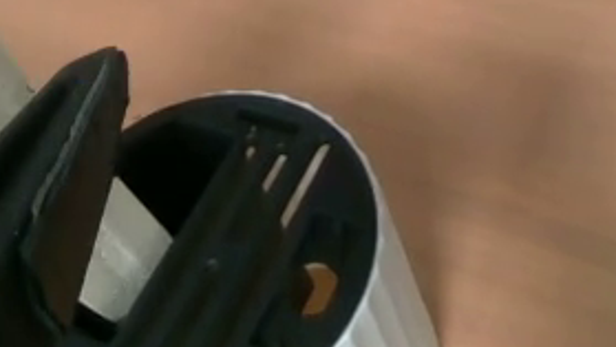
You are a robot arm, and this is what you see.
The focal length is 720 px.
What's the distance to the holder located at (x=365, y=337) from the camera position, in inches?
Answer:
11.6 in
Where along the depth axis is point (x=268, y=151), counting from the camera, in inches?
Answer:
12.8 in
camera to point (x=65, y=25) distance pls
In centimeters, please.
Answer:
75.2 cm
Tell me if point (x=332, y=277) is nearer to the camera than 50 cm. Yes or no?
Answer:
yes
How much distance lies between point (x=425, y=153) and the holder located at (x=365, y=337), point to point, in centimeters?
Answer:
27.4 cm
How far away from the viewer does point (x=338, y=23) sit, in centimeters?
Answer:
65.8 cm
